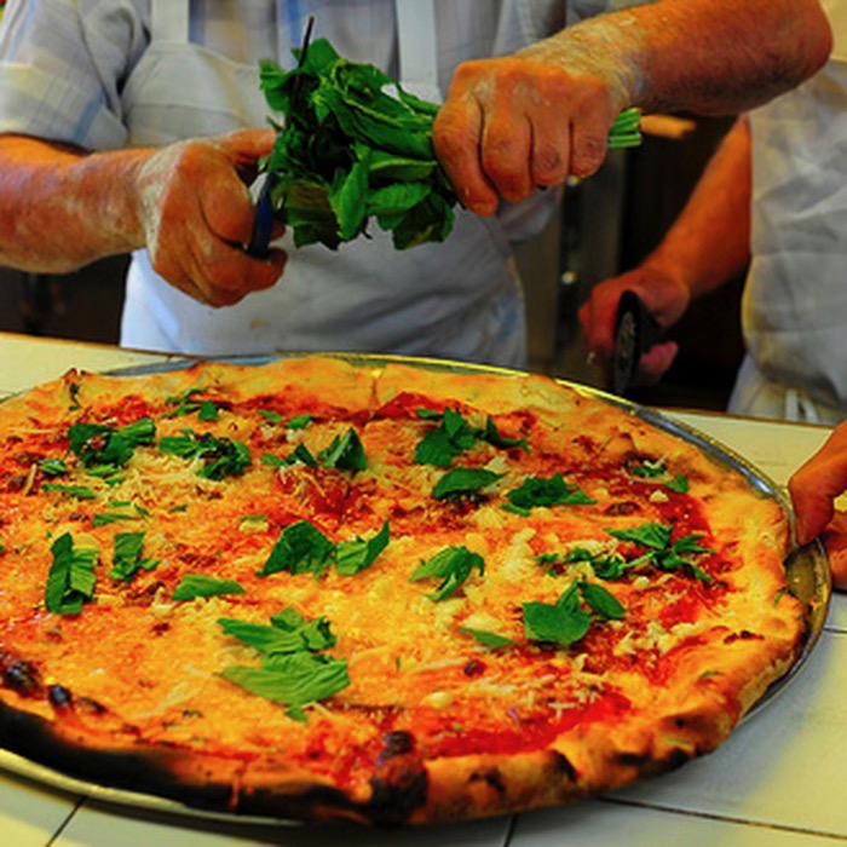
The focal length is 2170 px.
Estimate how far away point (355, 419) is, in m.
1.55
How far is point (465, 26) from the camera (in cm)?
175.4
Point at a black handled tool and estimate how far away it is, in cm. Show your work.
Pixel: (631, 339)
Opposite edges: (621, 396), (638, 295)
Size in the image = sqrt((638 - 621)^2 + (396 - 295)^2) = 102 px
Real size ≈ 8.0 cm
Depth = focal length * real size / size in the image = 2170 * 8.0 / 102 = 170.2 cm
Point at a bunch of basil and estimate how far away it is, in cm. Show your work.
Pixel: (352, 153)
Opposite edges: (268, 61), (422, 242)
Size in the image = sqrt((422 - 268)^2 + (242 - 61)^2) = 238 px
Real size ≈ 15.8 cm
Depth = focal length * real size / size in the image = 2170 * 15.8 / 238 = 144.1 cm
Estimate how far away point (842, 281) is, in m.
1.74
